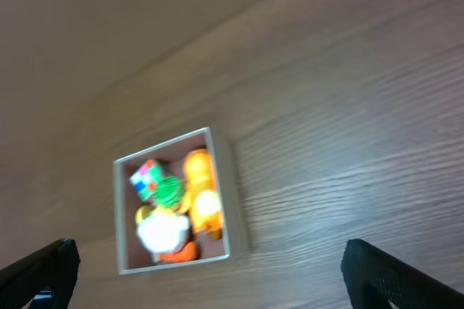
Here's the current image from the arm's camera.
> do i go right to grab the container located at (228, 248)?
yep
> Need depth of the container located at (228, 248) from the camera. I need it in centimetres.
37.1 cm
